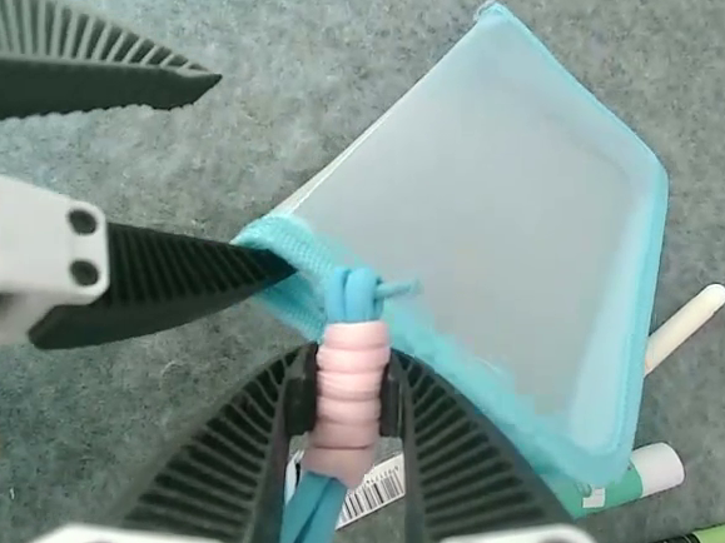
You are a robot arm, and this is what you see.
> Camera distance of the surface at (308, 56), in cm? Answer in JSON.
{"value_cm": 29.2}
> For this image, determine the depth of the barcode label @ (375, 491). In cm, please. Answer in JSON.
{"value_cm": 23.3}
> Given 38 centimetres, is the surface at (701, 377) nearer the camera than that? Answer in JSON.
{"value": true}
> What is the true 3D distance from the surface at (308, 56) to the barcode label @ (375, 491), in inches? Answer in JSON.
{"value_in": 8.3}
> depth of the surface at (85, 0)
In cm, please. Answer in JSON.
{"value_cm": 28.8}
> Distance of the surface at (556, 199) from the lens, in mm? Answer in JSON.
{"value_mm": 254}
